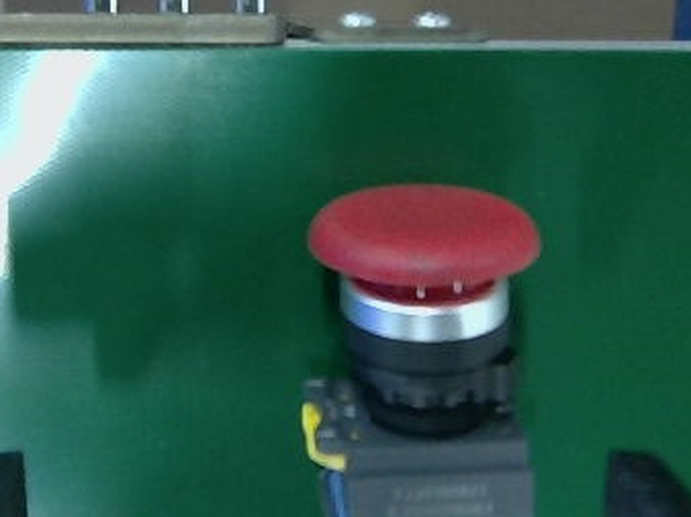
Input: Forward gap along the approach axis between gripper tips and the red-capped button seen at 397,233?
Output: Still 1.9 cm.
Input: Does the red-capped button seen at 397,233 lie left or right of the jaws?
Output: I'd say right.
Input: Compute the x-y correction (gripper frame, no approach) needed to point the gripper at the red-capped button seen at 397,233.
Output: You'd move 1.5 cm right and 3.6 cm up.
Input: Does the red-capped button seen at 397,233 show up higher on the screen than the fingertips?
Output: Yes.
